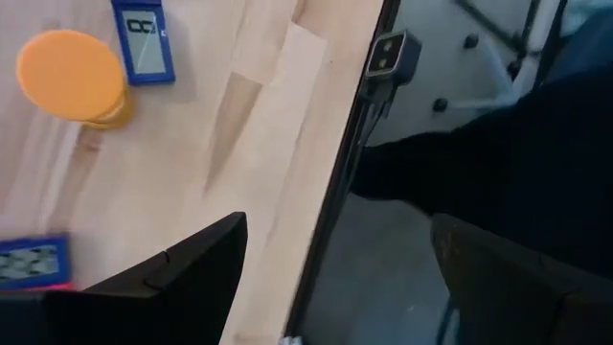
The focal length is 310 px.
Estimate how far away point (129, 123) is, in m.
0.250
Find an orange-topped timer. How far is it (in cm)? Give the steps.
Position in the image: (70, 75)
Edges: (63, 118), (91, 36)
Apparent span = √((91 − 63)² + (118 − 36)²) = 87 px
Real span ≈ 4.3 cm
Depth = focal length × real span ÷ apparent span = 310 × 4.3 ÷ 87 = 15.3 cm
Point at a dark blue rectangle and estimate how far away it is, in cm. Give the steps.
Position in the image: (142, 38)
Edges: (121, 45), (167, 36)
Apparent span = √((167 − 121)² + (45 − 36)²) = 47 px
Real span ≈ 3.4 cm
Depth = focal length × real span ÷ apparent span = 310 × 3.4 ÷ 47 = 22.4 cm
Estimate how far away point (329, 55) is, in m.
0.326
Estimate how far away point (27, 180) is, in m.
0.225
